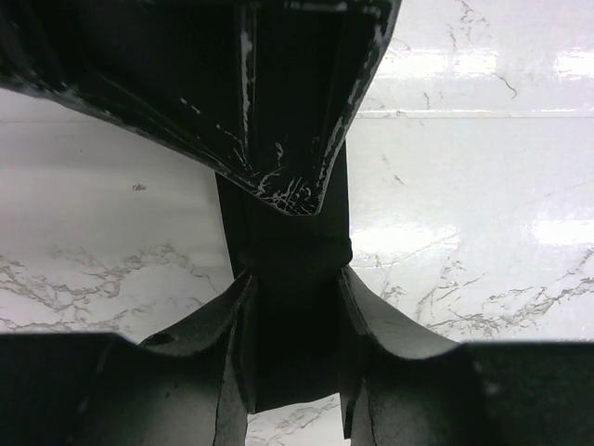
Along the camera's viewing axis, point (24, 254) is 15.5 cm out.
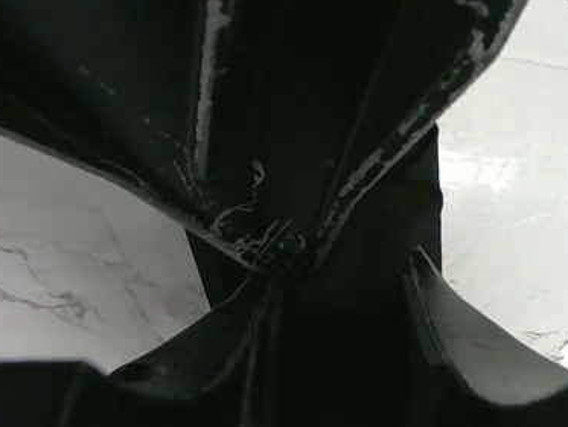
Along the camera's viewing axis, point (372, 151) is 7.8 cm out.
